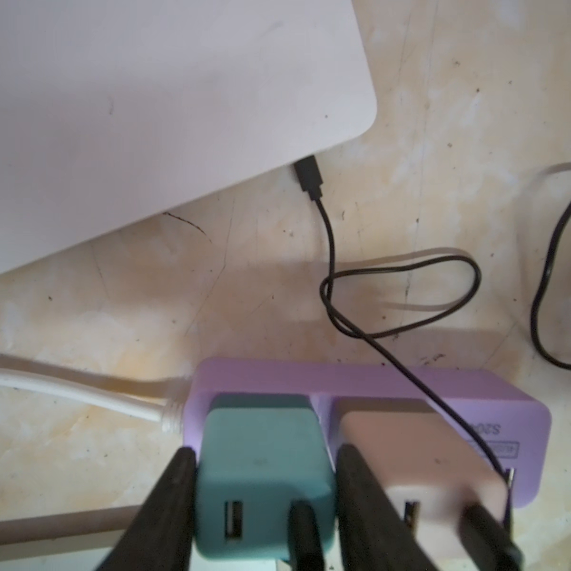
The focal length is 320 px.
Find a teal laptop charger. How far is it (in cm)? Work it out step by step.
Pixel: (262, 475)
Opposite edges: (197, 476), (334, 478)
Span in pixels = √((334 − 197)² + (478 − 476)²) = 137 px
True span ≈ 3.7 cm
Distance from the camera = focal length × true span / span in pixels = 320 × 3.7 / 137 = 8.6 cm
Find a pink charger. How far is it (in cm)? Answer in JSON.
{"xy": [419, 454], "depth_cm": 9.8}
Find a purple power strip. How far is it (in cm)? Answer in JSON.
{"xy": [346, 377], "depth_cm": 14.3}
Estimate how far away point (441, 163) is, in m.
0.148
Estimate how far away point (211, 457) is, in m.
0.091
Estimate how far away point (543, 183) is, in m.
0.152
